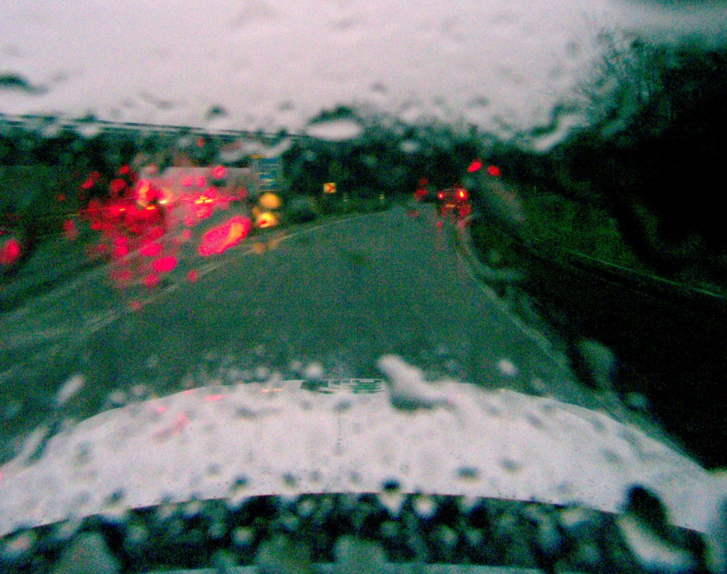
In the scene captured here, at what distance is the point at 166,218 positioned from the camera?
21.1 meters

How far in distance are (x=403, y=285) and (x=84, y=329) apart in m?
4.61

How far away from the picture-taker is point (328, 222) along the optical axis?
2599 centimetres

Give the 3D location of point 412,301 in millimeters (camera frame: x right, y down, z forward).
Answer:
(684, 175, 7318)

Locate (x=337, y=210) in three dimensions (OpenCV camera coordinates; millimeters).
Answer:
(-1430, -4023, 26052)

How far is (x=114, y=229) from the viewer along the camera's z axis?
67.3 feet

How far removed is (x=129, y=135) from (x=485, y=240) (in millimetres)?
34570

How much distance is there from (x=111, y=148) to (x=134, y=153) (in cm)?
196

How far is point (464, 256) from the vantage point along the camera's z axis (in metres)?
11.9

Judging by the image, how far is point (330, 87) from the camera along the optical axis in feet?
79.9

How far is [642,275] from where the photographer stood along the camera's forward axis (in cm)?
612

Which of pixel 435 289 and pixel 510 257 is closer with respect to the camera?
pixel 435 289

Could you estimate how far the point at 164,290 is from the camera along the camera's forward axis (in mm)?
7616

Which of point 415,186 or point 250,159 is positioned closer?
point 250,159

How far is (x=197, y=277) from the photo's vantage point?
8.82 m

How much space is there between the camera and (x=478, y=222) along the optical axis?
65.0 feet

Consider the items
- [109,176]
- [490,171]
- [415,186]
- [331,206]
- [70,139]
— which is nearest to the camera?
[490,171]

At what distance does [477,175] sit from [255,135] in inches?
991

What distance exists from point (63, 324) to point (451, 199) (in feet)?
76.6

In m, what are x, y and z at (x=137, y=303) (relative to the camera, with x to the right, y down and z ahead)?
(-3.09, 0.21, 6.77)

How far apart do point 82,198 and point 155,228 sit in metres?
20.6

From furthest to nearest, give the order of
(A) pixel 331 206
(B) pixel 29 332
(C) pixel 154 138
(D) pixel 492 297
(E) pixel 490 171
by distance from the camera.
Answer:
(C) pixel 154 138 → (A) pixel 331 206 → (E) pixel 490 171 → (D) pixel 492 297 → (B) pixel 29 332
